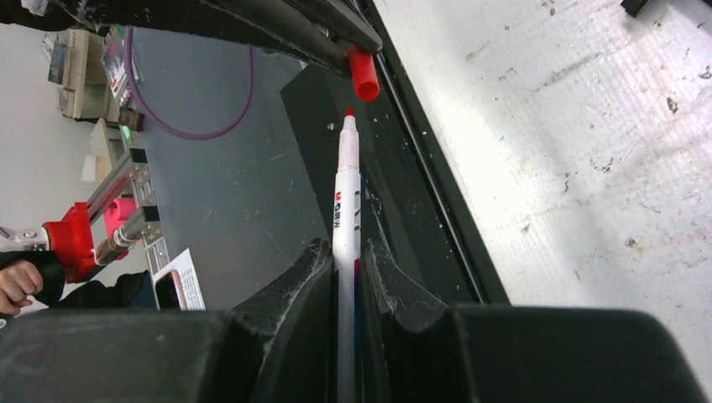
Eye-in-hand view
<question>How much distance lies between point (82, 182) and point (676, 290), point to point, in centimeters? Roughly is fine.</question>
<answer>Somewhere around 258 cm.</answer>
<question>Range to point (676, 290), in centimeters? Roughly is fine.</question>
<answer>Roughly 24 cm from the viewpoint.</answer>
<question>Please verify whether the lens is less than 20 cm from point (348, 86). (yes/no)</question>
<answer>no</answer>
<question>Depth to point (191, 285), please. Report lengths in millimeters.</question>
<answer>607 mm from the camera.</answer>
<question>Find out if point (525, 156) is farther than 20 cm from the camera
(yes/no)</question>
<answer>yes</answer>
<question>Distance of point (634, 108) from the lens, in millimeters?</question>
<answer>About 254 mm from the camera.</answer>
